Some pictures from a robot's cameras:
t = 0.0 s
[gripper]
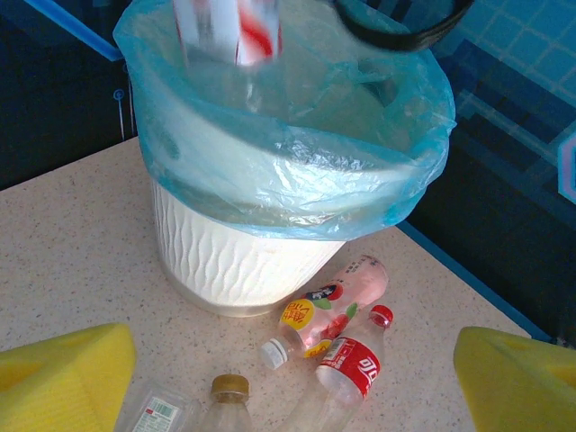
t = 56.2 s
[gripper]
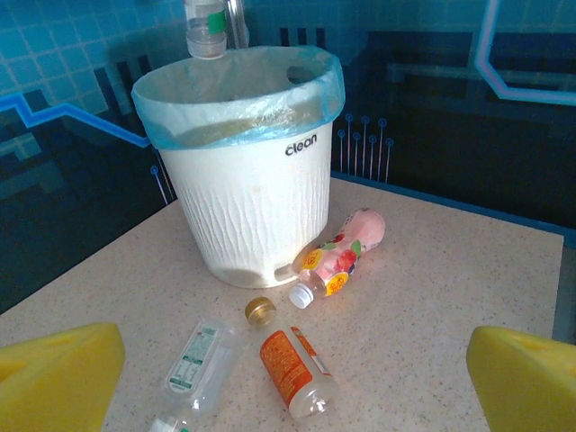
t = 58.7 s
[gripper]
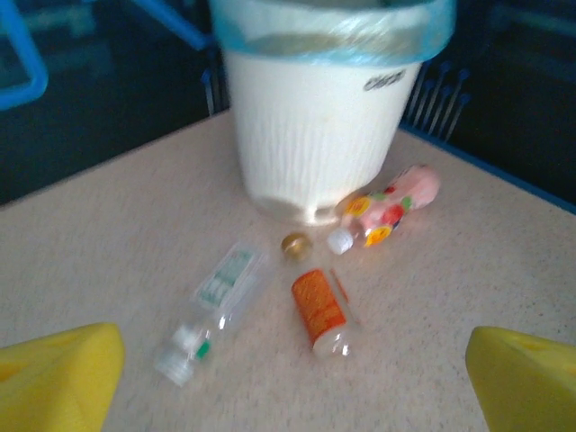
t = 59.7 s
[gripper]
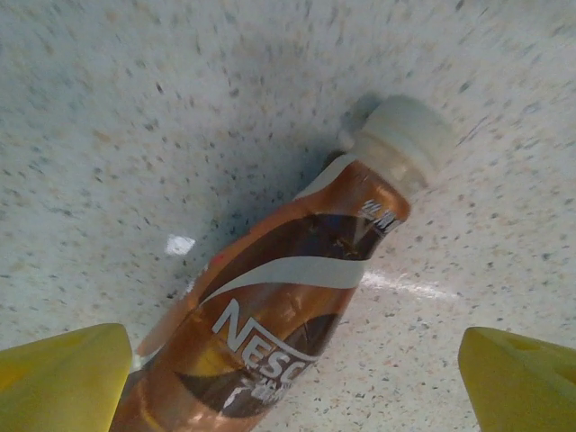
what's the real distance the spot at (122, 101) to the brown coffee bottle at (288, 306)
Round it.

They're about 4 inches apart.

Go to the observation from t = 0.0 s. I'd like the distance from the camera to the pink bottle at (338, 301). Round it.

17 inches from the camera.

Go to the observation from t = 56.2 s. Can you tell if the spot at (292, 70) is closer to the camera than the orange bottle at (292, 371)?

No.

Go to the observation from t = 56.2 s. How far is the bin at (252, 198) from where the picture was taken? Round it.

Around 17 inches.

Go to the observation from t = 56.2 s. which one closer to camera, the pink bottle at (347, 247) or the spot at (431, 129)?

The pink bottle at (347, 247) is closer to the camera.

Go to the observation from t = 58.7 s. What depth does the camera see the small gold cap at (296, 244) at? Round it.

About 18 inches from the camera.

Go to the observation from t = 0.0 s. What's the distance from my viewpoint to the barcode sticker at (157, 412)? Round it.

12 inches, roughly.

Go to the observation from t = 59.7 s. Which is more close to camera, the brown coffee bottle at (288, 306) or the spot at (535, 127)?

I'd say the brown coffee bottle at (288, 306).

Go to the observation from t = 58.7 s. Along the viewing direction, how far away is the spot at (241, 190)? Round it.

23 inches from the camera.

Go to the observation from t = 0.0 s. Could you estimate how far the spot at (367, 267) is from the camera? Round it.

It's roughly 19 inches from the lens.

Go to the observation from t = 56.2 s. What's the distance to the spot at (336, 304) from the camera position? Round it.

Estimated at 20 inches.

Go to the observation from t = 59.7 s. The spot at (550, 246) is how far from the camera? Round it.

That's 7 inches.

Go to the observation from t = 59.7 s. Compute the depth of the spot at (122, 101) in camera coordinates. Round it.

About 5 inches from the camera.

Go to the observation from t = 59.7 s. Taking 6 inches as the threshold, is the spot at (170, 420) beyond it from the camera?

No.

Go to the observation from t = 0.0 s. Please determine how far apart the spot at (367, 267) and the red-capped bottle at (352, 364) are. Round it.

Just about 5 inches.

